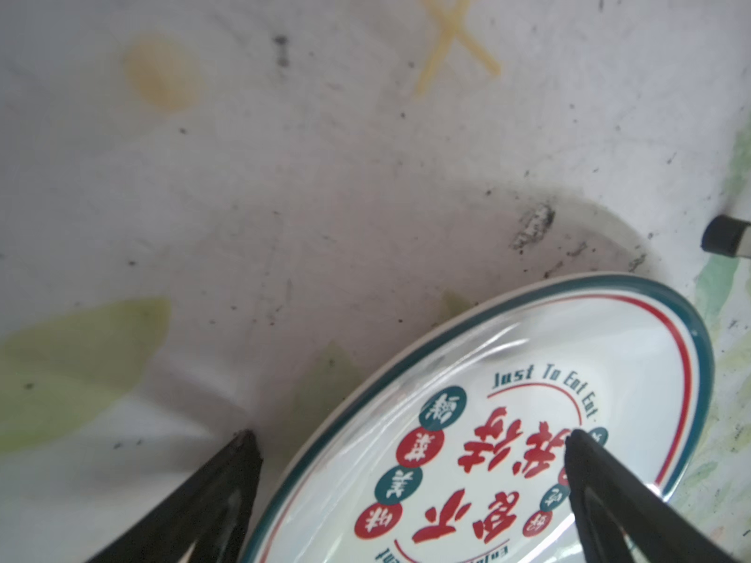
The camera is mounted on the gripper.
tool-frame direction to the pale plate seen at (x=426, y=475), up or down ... down
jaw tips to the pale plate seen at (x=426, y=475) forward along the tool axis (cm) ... 1.3
